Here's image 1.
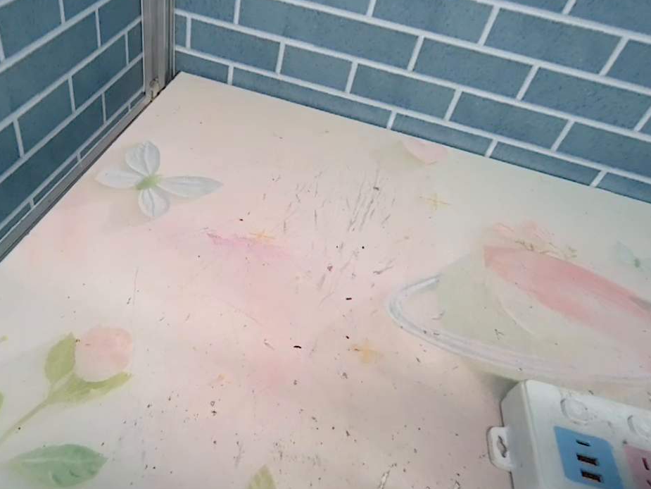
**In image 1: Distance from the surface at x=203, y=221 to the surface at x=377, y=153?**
around 23.7cm

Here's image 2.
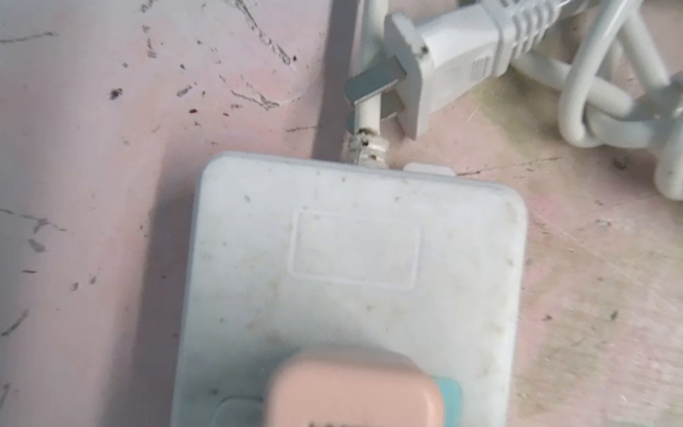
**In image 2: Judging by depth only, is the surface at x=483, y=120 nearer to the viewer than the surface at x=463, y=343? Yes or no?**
no

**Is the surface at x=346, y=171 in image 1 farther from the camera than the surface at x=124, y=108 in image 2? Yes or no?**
yes

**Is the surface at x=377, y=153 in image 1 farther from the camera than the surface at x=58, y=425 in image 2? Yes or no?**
yes

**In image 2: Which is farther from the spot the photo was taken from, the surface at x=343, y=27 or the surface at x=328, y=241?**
the surface at x=343, y=27

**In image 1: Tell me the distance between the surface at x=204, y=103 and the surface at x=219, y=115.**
around 3.2cm

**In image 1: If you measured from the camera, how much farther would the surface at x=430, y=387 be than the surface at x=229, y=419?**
around 6.3cm

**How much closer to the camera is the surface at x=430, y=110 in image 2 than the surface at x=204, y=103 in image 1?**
44.3cm

